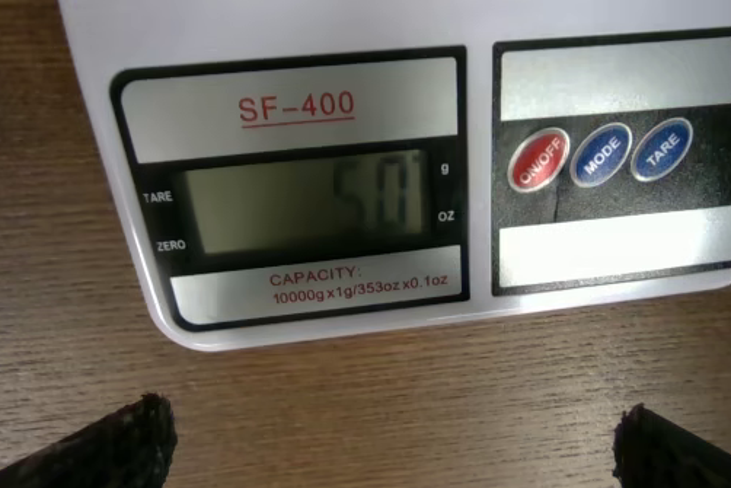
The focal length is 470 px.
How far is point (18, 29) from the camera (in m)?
0.10
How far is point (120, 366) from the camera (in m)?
0.12
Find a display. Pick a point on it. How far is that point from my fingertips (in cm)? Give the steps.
Where the fingertips would meet: at (399, 430), depth ~ 9.5 cm
Display: at (347, 198), depth ~ 10.1 cm
Forward = object depth - fingertip depth = 10.1 - 9.5 = 0.6 cm
Right of the fingertips ~ -1.1 cm
Down from the fingertips ~ -4.7 cm
Total distance = sqrt(forward**2 + right**2 + down**2) = sqrt(0.6**2 + (-1.1)**2 + (-4.7)**2) = 4.9 cm
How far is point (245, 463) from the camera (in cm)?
13.5
